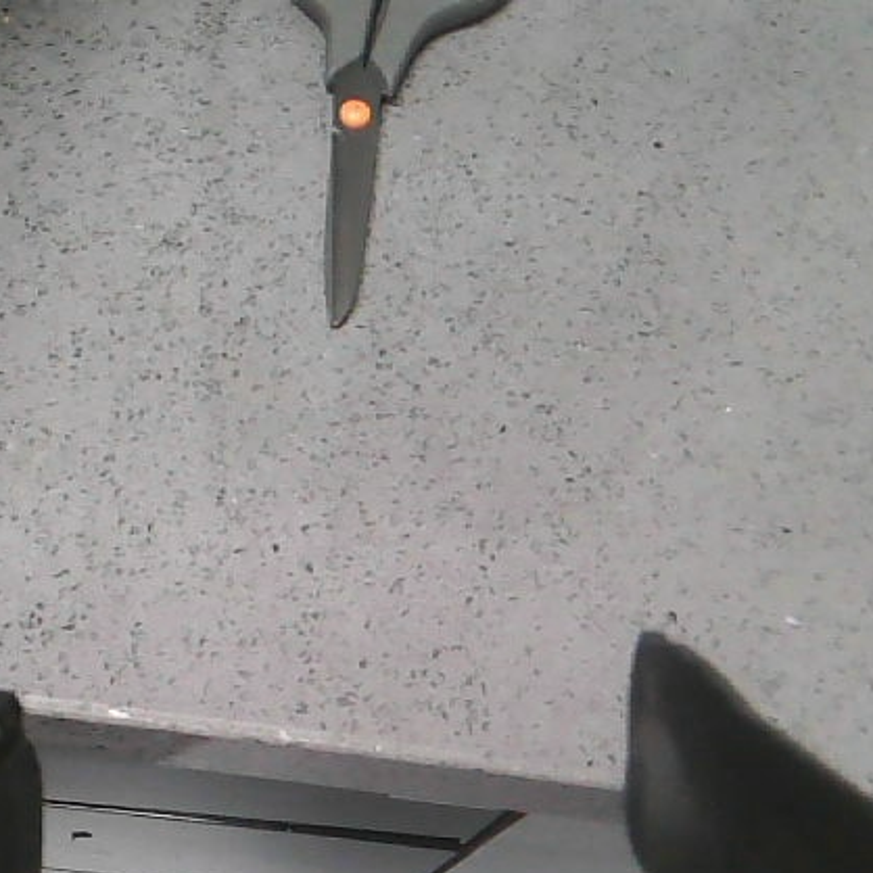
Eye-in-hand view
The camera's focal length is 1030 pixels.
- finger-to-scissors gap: 297 millimetres.
